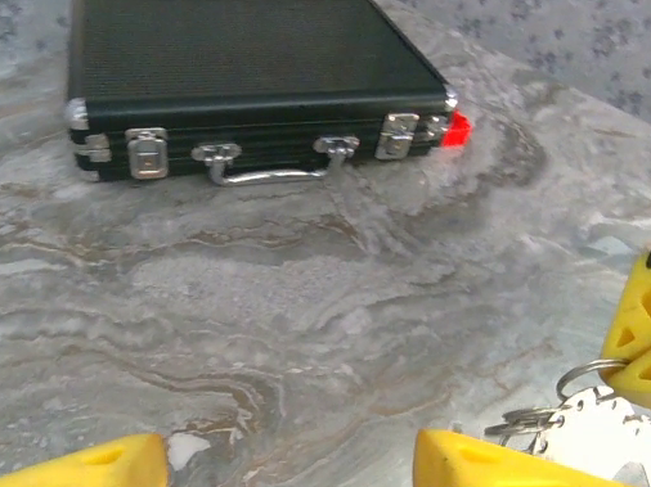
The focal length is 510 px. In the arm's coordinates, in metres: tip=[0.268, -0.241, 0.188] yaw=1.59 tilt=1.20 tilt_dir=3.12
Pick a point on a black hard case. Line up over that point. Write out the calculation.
Black hard case: at (264, 73)
Going straight down, the gripper lands: below the image
Error right in the image ≈ -0.007 m
Error up in the image ≈ 0.333 m
Image right, in the arm's axes = (cos(yaw), sin(yaw)) = (cos(1.59), sin(1.59)) = (-0.019, 1.000)
Image up, in the arm's axes = (-sin(yaw), cos(yaw)) = (-1.000, -0.019)
Move = error right × image right + error up × image up = -0.007 × (-0.019, 1.000) + 0.333 × (-1.000, -0.019) = (-0.333, -0.013) m
Target = tip + move = (0.268, -0.241) + (-0.333, -0.013) = (-0.065, -0.254) m
Distance to move = √((-0.333)² + (-0.013)²) = 0.333 m
Lined up before the move (within 0.02 m)? 0.333 ≥ 0.02, so no
